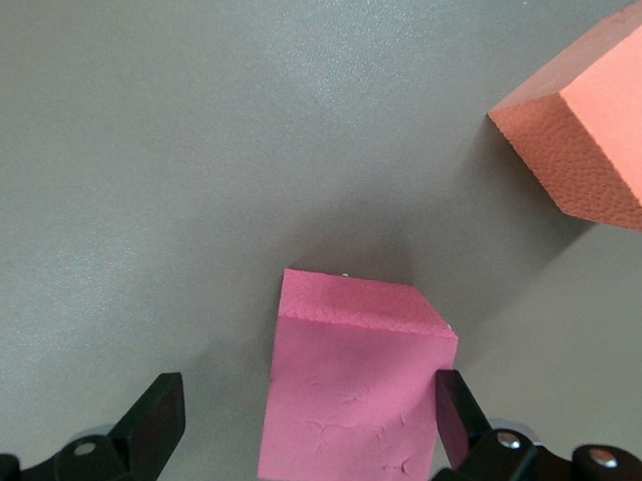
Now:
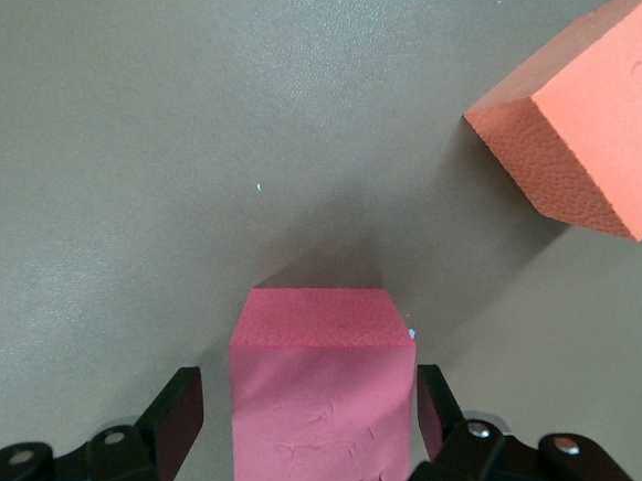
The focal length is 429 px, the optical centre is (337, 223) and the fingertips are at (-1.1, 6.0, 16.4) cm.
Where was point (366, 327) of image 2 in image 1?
[406, 316]
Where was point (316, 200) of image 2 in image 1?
[342, 195]
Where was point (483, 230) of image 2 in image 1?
[506, 227]
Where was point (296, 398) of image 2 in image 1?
[335, 377]
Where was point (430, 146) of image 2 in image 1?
[454, 144]
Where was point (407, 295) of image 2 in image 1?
[429, 290]
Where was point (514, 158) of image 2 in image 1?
[538, 156]
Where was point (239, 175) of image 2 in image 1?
[267, 170]
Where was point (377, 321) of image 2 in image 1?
[415, 313]
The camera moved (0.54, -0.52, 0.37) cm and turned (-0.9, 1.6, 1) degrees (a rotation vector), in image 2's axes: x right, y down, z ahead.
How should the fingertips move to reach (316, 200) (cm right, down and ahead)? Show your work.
Same point in image 1: (342, 195)
Lens distortion: small
Corrected for the turn = (342, 195) rotated by (0.9, -1.6, -1) degrees = (329, 188)
Parallax in x = 329 - 316 = 13 px
Pixels from centre = 329 - 337 = -8 px
Depth = (focal length * move right - pixels from centre * move ahead) / parallax = (429 * 0.54 - (-8) * 0.37) / 13 = (231.66 - (-2.96)) / 13 = 234.62 / 13 = 18.0 cm
Right of the camera = (x - centre x) * depth / focal length = (316 - 337) * 18.0 / 429 = -0.9 cm
Down from the camera = (y - centre y) * depth / focal length = (200 - 223) * 18.0 / 429 = -1.0 cm
Offset = (right, down, depth) - fingertips = (-0.9, -1.0, 18.0) - (-1.1, 6.0, 16.4) = (0.2, -7.0, 1.6) cm
Would closing now pinch that exact spot? no
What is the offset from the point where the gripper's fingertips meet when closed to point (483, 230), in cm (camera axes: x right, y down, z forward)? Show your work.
Same point in image 1: (506, 227)
Lens distortion: small, but the parallax is too slight for a reliable depth
Estimated depth ~ 19.0 cm
Right of the camera = (x - centre x) * depth / focal length = (483 - 337) * 19.0 / 429 = 6.5 cm
Down from the camera = (y - centre y) * depth / focal length = (230 - 223) * 19.0 / 429 = 0.3 cm
Offset = (right, down, depth) - fingertips = (6.5, 0.3, 19.0) - (-1.1, 6.0, 16.4) = (7.6, -5.7, 2.6) cm
Would closing now pinch that exact spot? no
